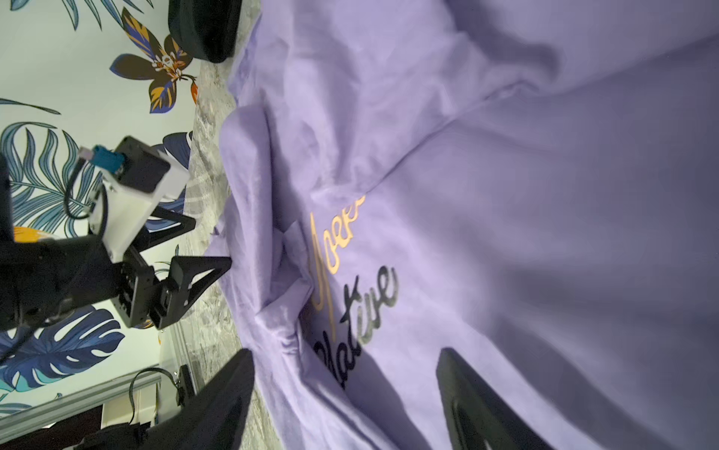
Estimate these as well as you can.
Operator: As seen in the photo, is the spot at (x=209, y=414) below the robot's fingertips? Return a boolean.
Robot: True
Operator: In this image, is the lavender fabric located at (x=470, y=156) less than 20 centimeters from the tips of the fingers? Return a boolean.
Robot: True
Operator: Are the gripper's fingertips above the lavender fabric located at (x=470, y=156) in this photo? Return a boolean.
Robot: False
